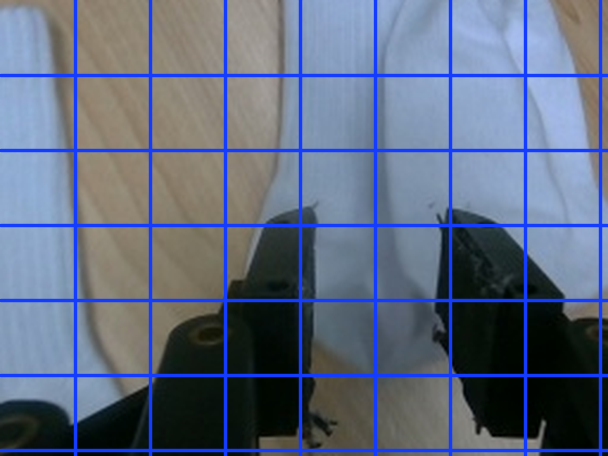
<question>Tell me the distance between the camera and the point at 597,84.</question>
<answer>18.0 cm</answer>
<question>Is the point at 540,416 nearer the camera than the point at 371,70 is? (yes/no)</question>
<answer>Yes</answer>
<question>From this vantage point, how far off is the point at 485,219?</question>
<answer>9.4 cm</answer>
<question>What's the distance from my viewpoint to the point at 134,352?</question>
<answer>13.5 cm</answer>
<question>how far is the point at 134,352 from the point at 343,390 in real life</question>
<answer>5.7 cm</answer>
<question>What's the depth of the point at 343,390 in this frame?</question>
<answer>14.2 cm</answer>
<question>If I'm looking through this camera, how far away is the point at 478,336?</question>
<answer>8.0 cm</answer>
